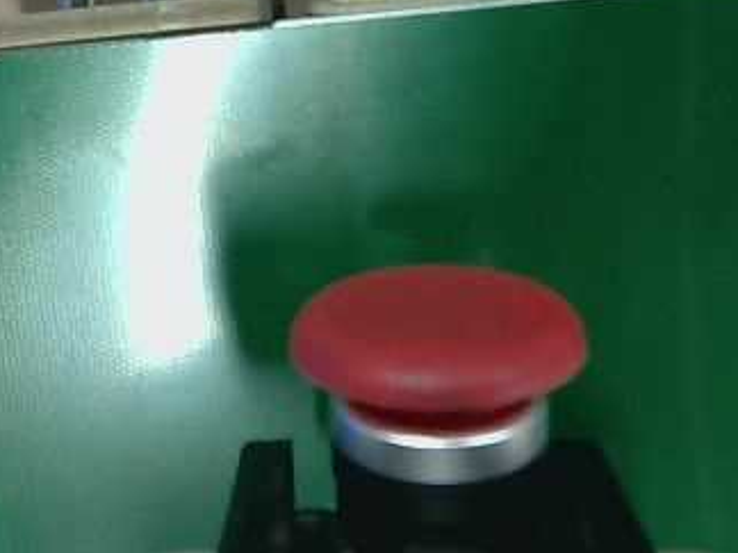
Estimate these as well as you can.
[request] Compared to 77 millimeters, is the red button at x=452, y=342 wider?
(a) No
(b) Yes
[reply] a
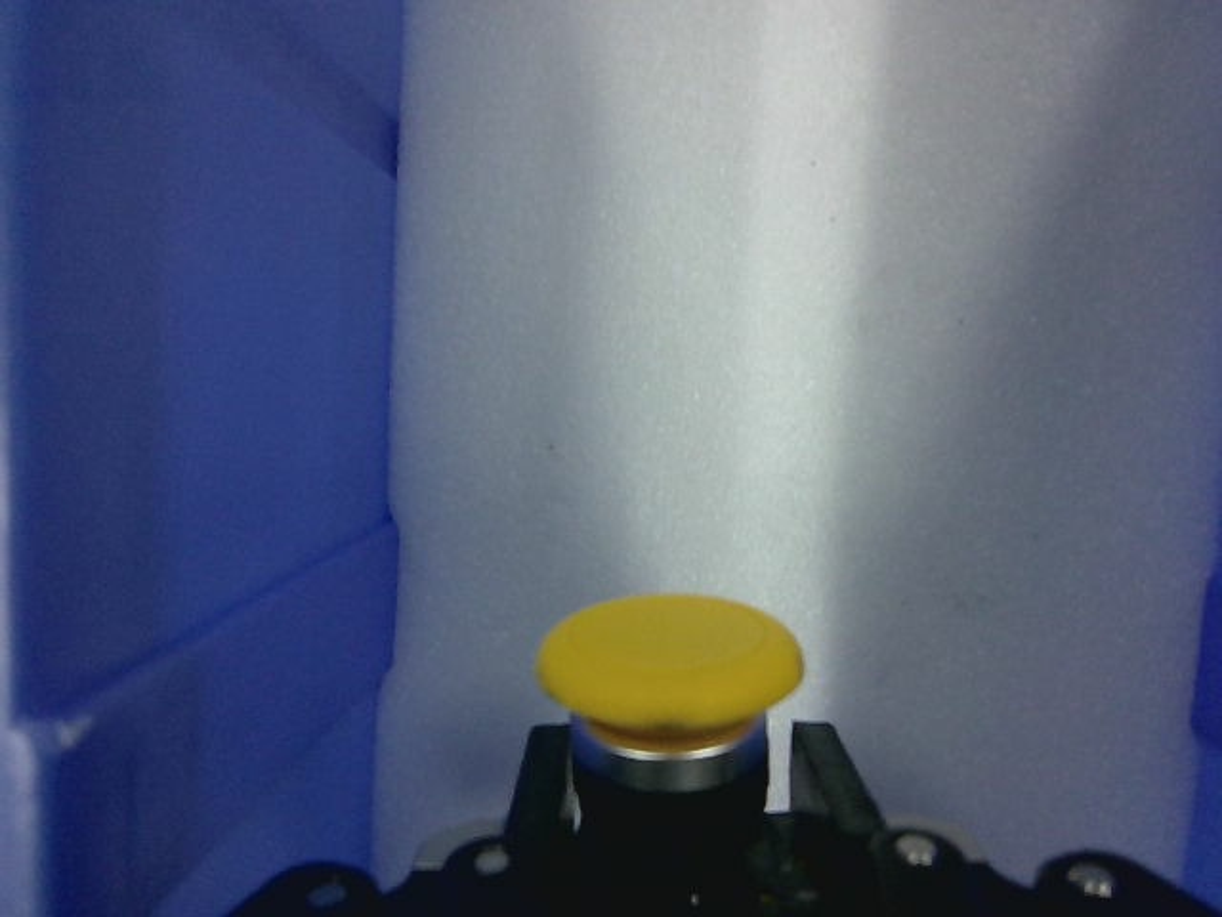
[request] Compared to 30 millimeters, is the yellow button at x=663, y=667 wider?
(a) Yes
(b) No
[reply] a
